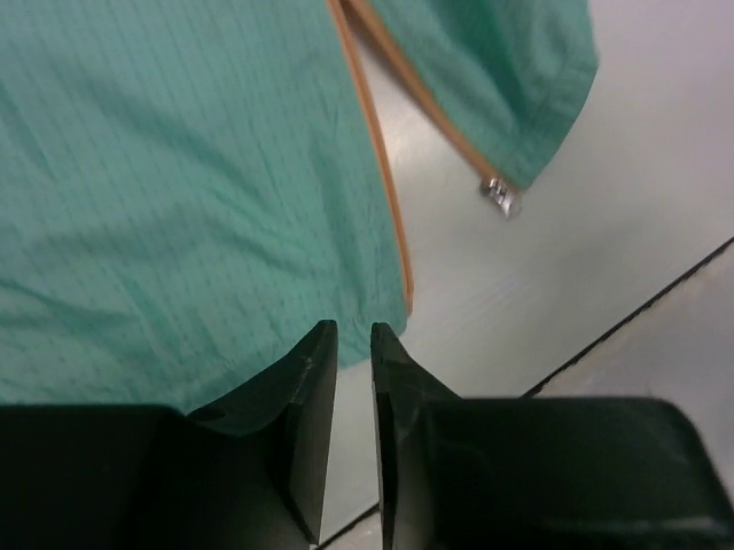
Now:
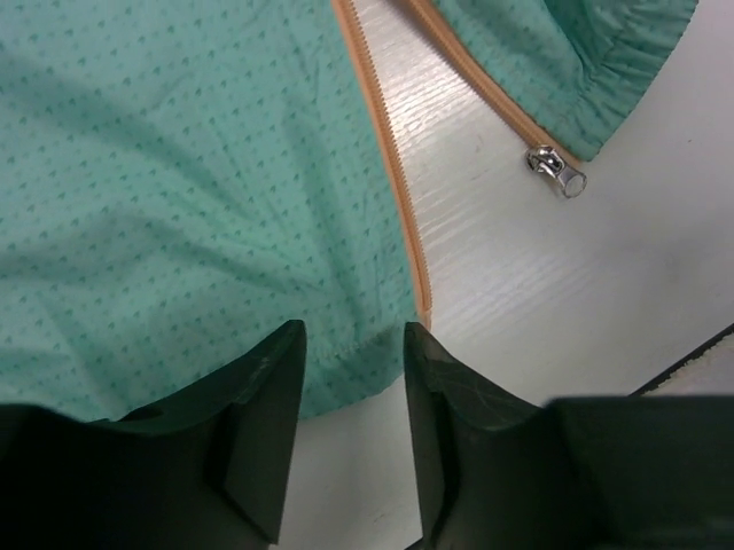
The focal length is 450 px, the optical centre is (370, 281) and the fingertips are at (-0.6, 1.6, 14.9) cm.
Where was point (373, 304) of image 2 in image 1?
[373, 286]
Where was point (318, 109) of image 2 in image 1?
[336, 141]
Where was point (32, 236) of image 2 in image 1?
[119, 221]
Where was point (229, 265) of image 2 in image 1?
[263, 253]
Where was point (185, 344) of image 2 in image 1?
[224, 314]
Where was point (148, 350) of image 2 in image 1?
[195, 317]
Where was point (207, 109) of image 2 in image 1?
[255, 135]
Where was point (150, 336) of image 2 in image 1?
[197, 306]
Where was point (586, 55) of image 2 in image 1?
[521, 117]
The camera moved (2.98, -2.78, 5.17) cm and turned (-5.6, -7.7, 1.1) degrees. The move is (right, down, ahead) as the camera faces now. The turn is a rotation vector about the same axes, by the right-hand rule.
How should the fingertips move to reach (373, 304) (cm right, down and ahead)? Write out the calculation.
In image 1: (373, 286)
Lens distortion: small
With the camera's turn undone = (373, 286) rotated by (5.6, 7.7, -1.1) degrees = (434, 241)
Shift in y = 241 - 304 = -63 px
Pixels from centre = 241 - 281 = -40 px
Depth = (focal length * move down - pixels from centre * move ahead) / shift = (450 * (-2.78) - (-40) * 5.17) / (-63) = (-1251 - (-206.8)) / (-63) = -1044.2 / (-63) = 16.6 cm
Right of the camera = (x - centre x) * depth / focal length = (373 - 370) * 16.6 / 450 = 0.1 cm
Down from the camera = (y - centre y) * depth / focal length = (304 - 281) * 16.6 / 450 = 0.8 cm
From the fingertips = (right, down, depth) - fingertips = (0.1, 0.8, 16.6) - (-0.6, 1.6, 14.9) = (0.7, -0.8, 1.7) cm
Between the fingers? no
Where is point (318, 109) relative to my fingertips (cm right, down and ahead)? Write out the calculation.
In image 1: (336, 141)
Lens distortion: small
With the camera's turn undone = (336, 141) rotated by (5.6, 7.7, -1.1) degrees = (393, 91)
Shift in x = 393 - 318 = 75 px
Pixels from centre = 393 - 370 = 23 px
Depth = (focal length * move right - pixels from centre * move ahead) / shift = (450 * 2.98 - 23 * 5.17) / 75 = (1341 - 118.91) / 75 = 1222.09 / 75 = 16.3 cm
Right of the camera = (x - centre x) * depth / focal length = (318 - 370) * 16.3 / 450 = -1.9 cm
Down from the camera = (y - centre y) * depth / focal length = (109 - 281) * 16.3 / 450 = -6.2 cm
From the fingertips = (right, down, depth) - fingertips = (-1.9, -6.2, 16.3) - (-0.6, 1.6, 14.9) = (-1.3, -7.8, 1.4) cm
Between the fingers? no
